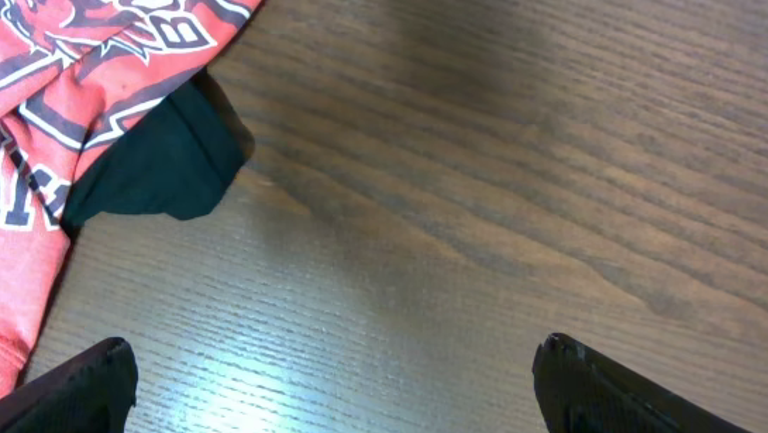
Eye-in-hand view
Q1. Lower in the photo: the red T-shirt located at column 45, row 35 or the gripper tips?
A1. the gripper tips

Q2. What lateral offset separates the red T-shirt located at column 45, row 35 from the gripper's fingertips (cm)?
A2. left by 11.9 cm

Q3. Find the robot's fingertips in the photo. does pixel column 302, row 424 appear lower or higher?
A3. lower

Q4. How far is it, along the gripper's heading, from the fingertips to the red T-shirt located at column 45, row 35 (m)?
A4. 0.125 m

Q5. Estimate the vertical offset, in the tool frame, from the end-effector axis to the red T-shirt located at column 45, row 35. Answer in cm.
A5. up by 5.0 cm

